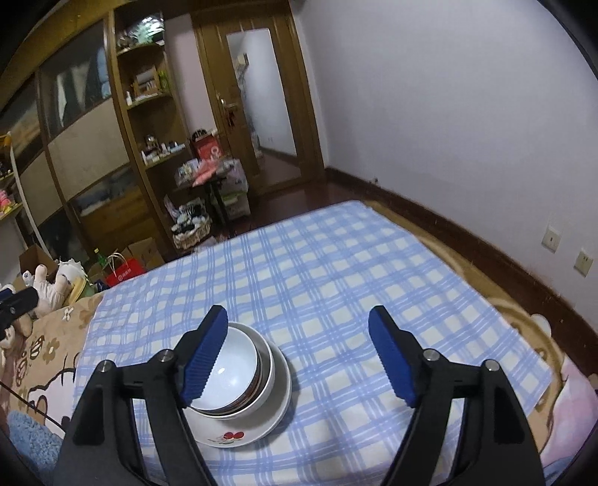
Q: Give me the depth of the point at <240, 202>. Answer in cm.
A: around 174.3 cm
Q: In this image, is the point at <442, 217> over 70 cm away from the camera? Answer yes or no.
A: yes
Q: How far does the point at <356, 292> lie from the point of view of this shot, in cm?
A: around 38.2 cm
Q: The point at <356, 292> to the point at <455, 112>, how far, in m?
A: around 1.036 m
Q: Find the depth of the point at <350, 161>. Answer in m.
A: around 1.868 m
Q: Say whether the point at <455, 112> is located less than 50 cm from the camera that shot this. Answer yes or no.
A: no
